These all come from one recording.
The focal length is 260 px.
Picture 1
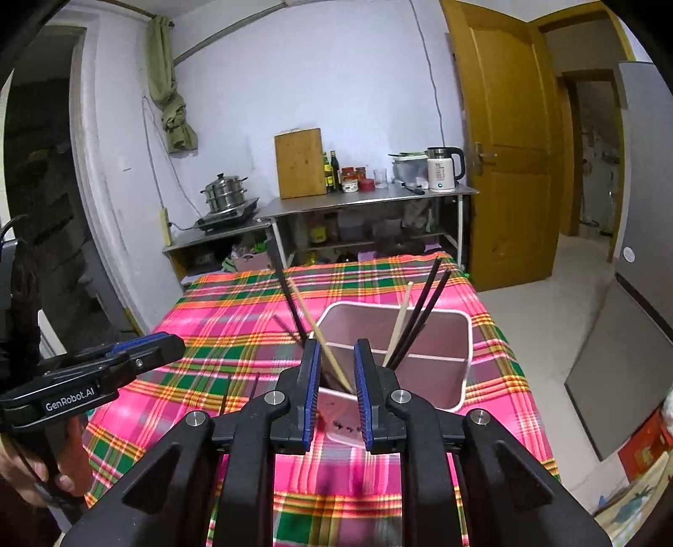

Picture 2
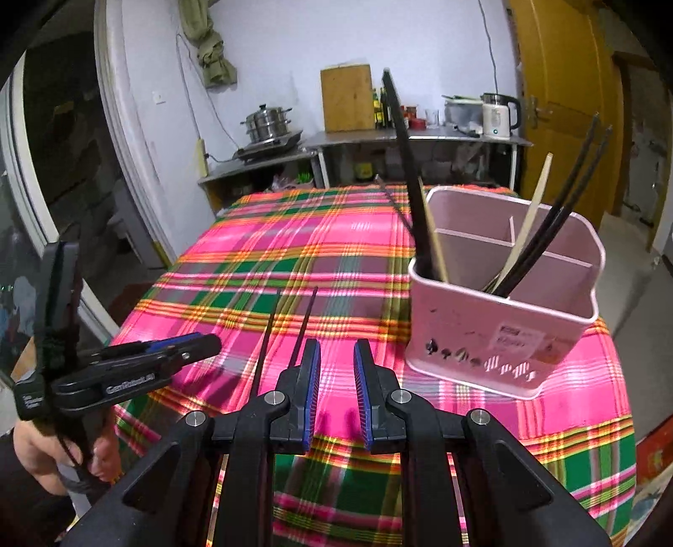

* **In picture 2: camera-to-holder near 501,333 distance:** 152 mm.
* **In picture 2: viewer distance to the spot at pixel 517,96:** 1000 mm.
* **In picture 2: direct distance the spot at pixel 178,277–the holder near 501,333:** 505 mm.
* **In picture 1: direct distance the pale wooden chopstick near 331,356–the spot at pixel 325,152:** 1536 mm.
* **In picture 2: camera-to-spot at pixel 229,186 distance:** 1479 mm.
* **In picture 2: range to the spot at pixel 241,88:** 1304 mm.
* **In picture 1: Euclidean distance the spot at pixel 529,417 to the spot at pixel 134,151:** 1854 mm.
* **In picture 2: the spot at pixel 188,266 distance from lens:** 457 mm.
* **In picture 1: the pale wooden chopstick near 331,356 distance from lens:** 255 mm.
